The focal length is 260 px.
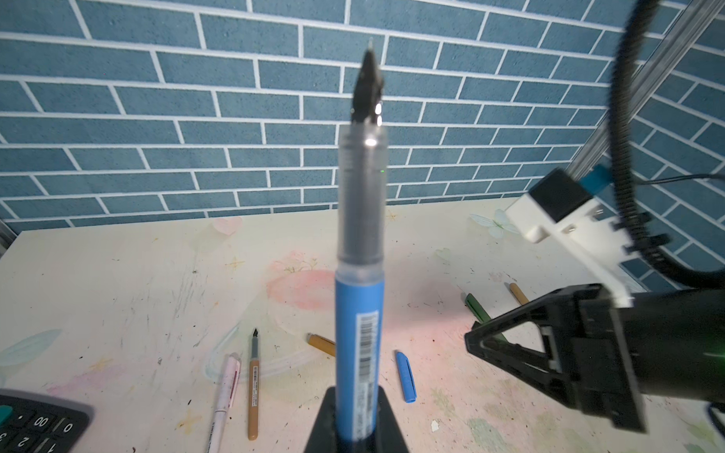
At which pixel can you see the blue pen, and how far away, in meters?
[359,293], 0.057 meters

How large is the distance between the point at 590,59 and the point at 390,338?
0.61 m

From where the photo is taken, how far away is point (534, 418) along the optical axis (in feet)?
1.11

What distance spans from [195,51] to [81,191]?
0.961ft

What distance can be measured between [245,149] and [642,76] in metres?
0.81

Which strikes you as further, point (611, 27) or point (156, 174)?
point (611, 27)

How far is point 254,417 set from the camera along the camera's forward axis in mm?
281

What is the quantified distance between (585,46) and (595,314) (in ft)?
1.84

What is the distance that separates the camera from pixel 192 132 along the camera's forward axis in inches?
16.07

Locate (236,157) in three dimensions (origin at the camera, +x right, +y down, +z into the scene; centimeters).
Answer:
(-21.8, -10.9, 45.2)

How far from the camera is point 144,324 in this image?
13.29 inches

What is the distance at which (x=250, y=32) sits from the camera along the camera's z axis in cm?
35.7

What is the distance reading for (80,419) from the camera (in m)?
0.25

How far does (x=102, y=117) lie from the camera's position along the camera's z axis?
1.193 ft

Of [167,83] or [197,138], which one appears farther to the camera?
[197,138]

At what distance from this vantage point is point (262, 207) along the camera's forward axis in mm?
529

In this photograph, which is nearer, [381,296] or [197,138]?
[381,296]

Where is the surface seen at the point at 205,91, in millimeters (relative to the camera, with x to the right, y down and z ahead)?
(-226, -179, 381)
